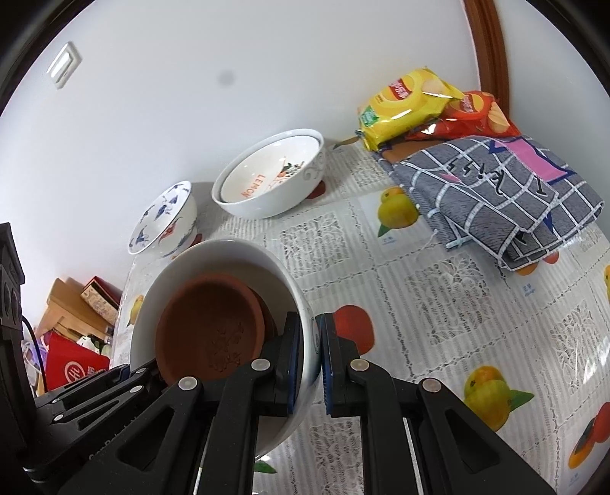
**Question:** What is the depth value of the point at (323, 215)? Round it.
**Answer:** 31 centimeters

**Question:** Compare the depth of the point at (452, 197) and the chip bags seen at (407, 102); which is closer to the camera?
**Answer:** the point at (452, 197)

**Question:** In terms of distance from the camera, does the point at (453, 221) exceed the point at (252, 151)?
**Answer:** no

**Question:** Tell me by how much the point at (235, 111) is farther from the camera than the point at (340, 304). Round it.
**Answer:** 12 centimeters

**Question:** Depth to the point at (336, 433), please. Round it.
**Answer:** 16 centimeters

